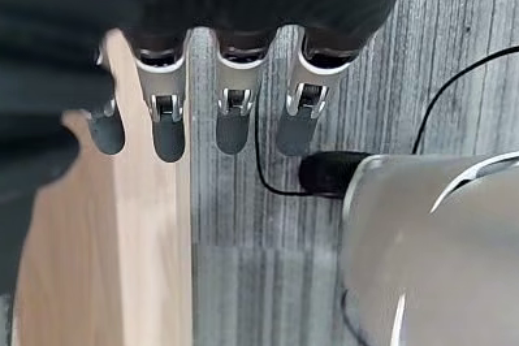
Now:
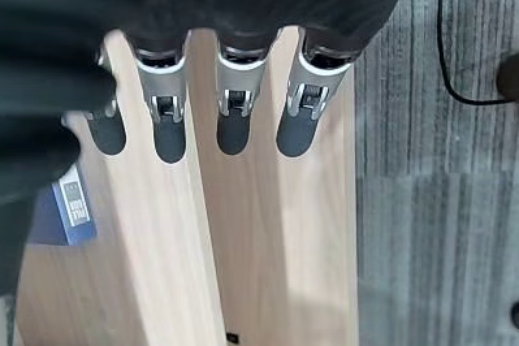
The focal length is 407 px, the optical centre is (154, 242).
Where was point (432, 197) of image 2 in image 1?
[253, 267]
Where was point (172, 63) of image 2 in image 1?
on the gripper
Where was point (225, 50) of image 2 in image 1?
on the gripper
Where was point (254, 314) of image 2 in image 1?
out of view
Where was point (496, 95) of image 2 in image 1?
[299, 187]
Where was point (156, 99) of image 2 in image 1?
on the gripper
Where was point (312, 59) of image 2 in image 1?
on the gripper
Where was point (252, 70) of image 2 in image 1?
on the gripper
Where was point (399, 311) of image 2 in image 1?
out of view
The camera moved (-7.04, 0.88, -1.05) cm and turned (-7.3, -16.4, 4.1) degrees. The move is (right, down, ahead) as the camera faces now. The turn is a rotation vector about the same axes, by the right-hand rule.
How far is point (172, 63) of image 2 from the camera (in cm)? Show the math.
Match in image 1: it moves with the camera, so can't triangulate
Estimated depth ≈ 12.7 cm
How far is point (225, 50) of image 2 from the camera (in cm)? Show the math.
Match in image 1: it moves with the camera, so can't triangulate
Estimated depth ≈ 13.0 cm
